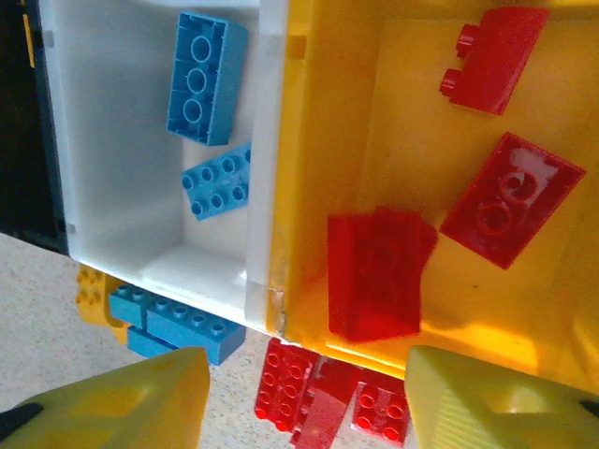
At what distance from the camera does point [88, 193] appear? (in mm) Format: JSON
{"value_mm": 187}
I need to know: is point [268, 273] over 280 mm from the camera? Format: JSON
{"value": false}
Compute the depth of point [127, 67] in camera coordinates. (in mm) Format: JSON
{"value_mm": 187}
